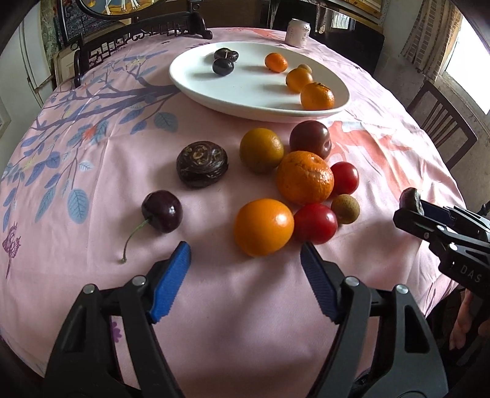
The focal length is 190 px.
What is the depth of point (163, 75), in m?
0.24
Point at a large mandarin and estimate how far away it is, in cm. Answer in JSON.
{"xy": [305, 178], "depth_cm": 12.4}
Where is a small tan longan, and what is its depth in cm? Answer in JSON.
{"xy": [344, 208], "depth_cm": 13.0}
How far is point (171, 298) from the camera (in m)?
0.08
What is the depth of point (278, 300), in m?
0.11
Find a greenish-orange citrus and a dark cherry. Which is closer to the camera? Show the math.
Greenish-orange citrus: pixel (261, 150), depth ≈ 14.1 cm
Dark cherry: pixel (161, 211), depth ≈ 11.1 cm
Comparison: 11.1 < 14.1
Closer to the camera: dark cherry
